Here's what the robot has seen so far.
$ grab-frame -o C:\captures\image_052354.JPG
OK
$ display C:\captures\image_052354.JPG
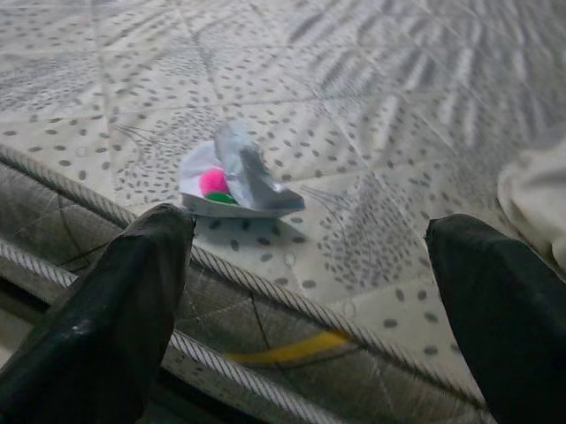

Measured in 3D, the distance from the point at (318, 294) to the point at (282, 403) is 8.4 cm.
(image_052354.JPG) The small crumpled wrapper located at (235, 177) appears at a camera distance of 22.8 cm.
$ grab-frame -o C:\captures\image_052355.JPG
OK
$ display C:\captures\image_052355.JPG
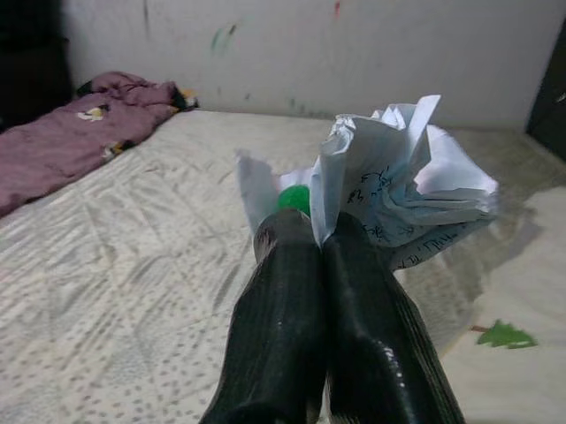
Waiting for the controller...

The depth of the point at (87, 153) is 97.8 cm.
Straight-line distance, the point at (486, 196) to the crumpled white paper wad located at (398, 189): 2.6 cm.
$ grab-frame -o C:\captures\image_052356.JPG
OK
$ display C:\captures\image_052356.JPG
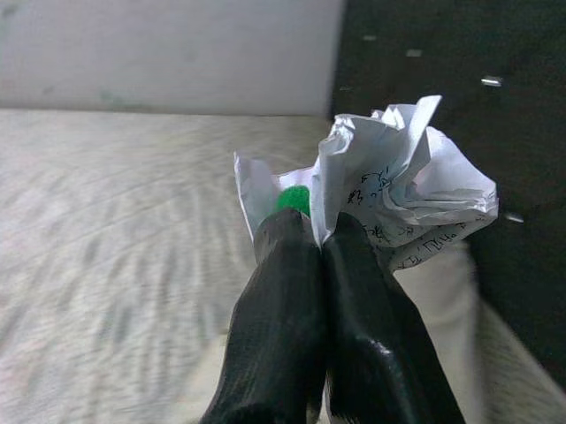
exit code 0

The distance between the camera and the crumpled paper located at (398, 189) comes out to 10.9 cm.
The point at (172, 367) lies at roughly 50.3 cm from the camera.
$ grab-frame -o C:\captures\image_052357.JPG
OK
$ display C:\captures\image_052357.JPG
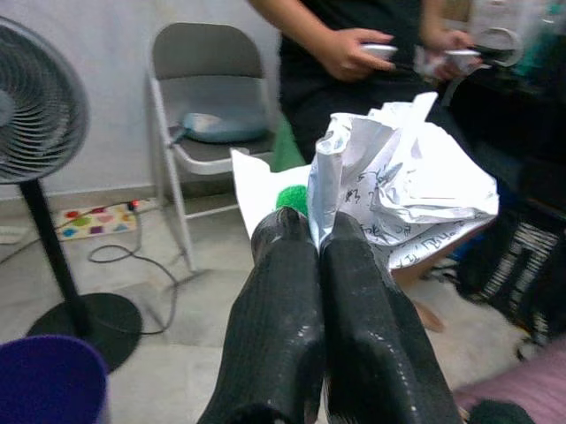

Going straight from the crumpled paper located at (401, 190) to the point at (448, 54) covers 87.0 cm.
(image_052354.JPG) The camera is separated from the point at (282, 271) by 22.7 cm.
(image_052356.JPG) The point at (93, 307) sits 57.4 cm from the camera.
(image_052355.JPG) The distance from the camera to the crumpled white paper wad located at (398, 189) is 10.2 cm.
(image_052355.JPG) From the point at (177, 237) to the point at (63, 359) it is 27.9 cm.
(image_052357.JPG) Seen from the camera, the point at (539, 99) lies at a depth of 89.3 cm.
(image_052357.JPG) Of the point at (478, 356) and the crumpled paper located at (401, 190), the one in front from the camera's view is the crumpled paper located at (401, 190).
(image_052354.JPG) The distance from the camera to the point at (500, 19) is 58.4 cm.
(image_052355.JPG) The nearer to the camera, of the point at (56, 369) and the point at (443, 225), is the point at (443, 225).
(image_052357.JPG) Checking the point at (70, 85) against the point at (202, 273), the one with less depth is the point at (70, 85).
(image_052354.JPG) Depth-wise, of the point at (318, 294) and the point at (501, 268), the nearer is the point at (501, 268).
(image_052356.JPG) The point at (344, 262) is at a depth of 7.0 cm.
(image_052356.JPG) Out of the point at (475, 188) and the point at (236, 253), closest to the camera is the point at (475, 188).
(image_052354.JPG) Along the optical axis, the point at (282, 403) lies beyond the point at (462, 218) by 14.7 cm.
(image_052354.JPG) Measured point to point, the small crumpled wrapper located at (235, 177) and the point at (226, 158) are 1.4 cm apart.
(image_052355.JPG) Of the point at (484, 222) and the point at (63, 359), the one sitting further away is the point at (63, 359).
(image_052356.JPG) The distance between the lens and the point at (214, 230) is 77.1 cm.
